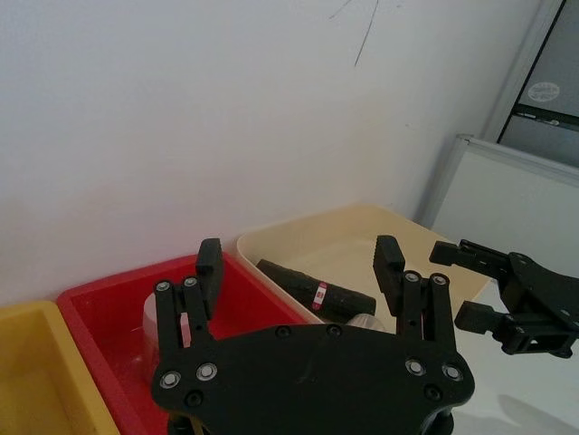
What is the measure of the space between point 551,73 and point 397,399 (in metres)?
1.116

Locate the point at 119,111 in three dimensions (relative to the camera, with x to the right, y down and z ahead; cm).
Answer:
(-13.5, -8.6, 28.3)

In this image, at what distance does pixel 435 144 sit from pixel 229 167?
0.580 m

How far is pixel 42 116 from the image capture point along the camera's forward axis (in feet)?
0.801

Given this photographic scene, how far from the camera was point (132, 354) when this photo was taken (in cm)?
35.8

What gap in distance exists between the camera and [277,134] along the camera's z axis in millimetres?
438

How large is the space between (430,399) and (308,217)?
1.587ft

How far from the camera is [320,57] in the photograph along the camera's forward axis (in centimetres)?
42.4

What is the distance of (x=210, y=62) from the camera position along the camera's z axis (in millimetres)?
325

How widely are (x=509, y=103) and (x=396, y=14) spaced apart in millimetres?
660

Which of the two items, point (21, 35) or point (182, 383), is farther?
point (21, 35)

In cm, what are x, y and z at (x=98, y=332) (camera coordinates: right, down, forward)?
(-18.6, 11.1, 34.4)

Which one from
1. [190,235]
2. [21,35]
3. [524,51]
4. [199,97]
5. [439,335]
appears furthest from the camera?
[524,51]

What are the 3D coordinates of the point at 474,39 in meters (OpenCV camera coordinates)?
(0.365, -0.352, 0.693)

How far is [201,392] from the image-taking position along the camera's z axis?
101 mm

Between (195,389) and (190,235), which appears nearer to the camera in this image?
(195,389)

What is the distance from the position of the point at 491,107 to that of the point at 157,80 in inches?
38.06

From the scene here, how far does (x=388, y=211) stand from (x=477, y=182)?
29.9 cm

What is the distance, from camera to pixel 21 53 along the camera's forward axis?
0.222 m

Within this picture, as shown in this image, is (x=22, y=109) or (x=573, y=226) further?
(x=573, y=226)

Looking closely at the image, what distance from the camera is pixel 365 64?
49.2cm

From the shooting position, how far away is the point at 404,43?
0.534 m

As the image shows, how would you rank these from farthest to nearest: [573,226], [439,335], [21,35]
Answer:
[573,226], [21,35], [439,335]
